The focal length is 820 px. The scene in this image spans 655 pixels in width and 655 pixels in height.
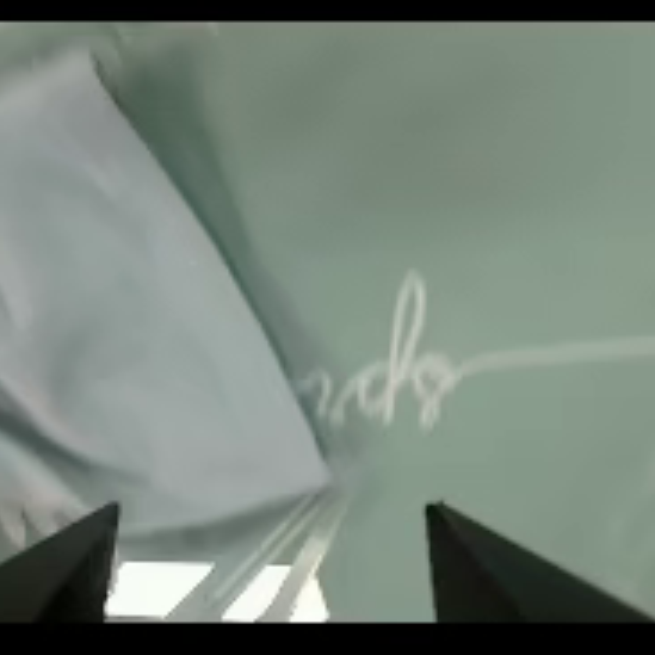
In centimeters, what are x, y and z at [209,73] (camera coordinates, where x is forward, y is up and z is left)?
(25.5, 7.8, 3.7)

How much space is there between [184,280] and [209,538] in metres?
0.101

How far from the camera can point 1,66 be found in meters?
0.282

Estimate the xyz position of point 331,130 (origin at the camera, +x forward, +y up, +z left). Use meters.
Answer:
(0.248, 0.059, -0.001)

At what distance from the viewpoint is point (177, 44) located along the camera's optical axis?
25.6cm

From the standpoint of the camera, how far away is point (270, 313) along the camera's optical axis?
0.885 feet

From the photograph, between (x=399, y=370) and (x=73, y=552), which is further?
(x=399, y=370)

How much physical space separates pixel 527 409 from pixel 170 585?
16.3cm

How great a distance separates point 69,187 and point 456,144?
13.5cm

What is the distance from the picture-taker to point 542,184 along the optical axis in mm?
228

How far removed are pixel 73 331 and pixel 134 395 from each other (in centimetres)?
3.4

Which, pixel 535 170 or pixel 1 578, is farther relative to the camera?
pixel 535 170

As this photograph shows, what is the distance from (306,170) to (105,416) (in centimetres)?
12.6

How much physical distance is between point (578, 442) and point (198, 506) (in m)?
0.139

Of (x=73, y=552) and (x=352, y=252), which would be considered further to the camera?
(x=352, y=252)

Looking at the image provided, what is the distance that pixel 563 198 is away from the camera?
0.745ft

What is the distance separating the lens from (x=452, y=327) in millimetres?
249

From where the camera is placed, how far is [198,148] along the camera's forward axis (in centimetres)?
26.3

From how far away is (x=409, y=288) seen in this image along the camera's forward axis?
250 mm

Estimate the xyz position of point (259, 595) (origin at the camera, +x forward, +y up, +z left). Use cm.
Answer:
(30.5, -10.2, 2.6)

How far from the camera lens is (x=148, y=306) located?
28.6cm
